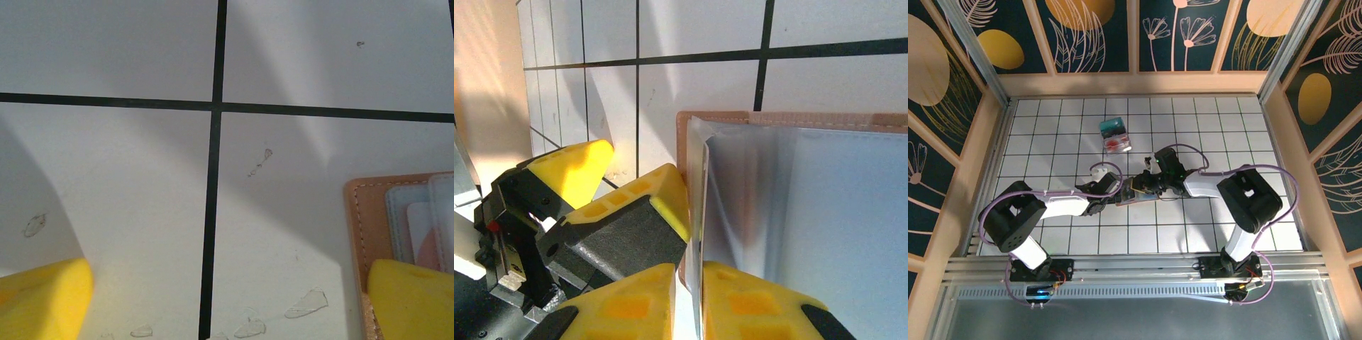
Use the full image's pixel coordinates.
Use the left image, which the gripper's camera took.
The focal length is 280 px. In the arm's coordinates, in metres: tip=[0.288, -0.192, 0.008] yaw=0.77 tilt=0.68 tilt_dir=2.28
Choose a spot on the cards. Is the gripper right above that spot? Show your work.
Cards: at (419, 226)
Where the gripper would land: (229, 272)
Gap right in the picture: about 0.064 m
Gap up in the picture: about 0.016 m
Picture right, in the arm's axes = (cos(yaw), sin(yaw)) = (cos(0.77), sin(0.77)) = (0.718, 0.696)
Picture up, in the arm's axes = (-sin(yaw), cos(yaw)) = (-0.696, 0.718)
Move = gap right * picture right + gap up * picture up = 0.064 * (0.718, 0.696) + 0.016 * (-0.696, 0.718) = (0.035, 0.056) m
Target = tip + move = (0.288, -0.192) + (0.035, 0.056) = (0.323, -0.136) m
Length of the move = sqrt(0.035^2 + 0.056^2) = 0.066 m
Lined up (within 0.02 m)? 0.066 >= 0.02, so no
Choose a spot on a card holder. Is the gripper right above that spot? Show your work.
Card holder: at (354, 234)
Where the gripper would land: (229, 272)
Gap right in the picture: about 0.044 m
Gap up in the picture: about 0.013 m
Picture right, in the arm's axes = (cos(yaw), sin(yaw)) = (cos(0.77), sin(0.77)) = (0.718, 0.696)
Picture up, in the arm's axes = (-sin(yaw), cos(yaw)) = (-0.696, 0.718)
Move = gap right * picture right + gap up * picture up = 0.044 * (0.718, 0.696) + 0.013 * (-0.696, 0.718) = (0.023, 0.040) m
Target = tip + move = (0.288, -0.192) + (0.023, 0.040) = (0.311, -0.152) m
Length of the move = sqrt(0.023^2 + 0.040^2) = 0.046 m
Lined up (within 0.02 m)? 0.046 >= 0.02, so no
